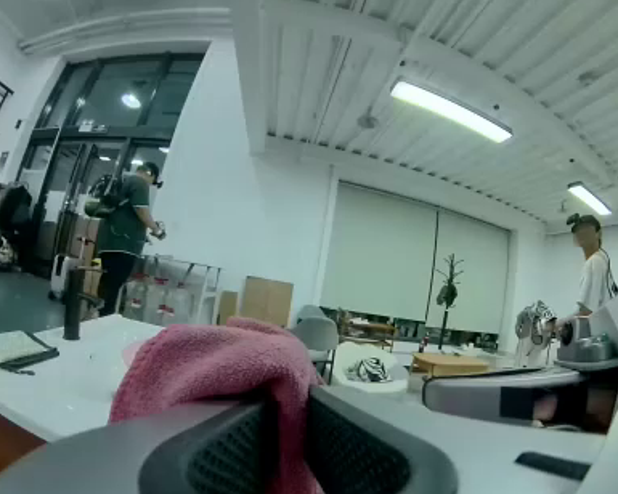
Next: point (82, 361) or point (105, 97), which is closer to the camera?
point (82, 361)
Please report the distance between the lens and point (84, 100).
3.28 m
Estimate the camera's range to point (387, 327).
3.40 m
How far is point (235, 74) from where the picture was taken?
3.49 m
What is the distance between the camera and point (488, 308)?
4.00 m
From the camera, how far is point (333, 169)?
3.56 m
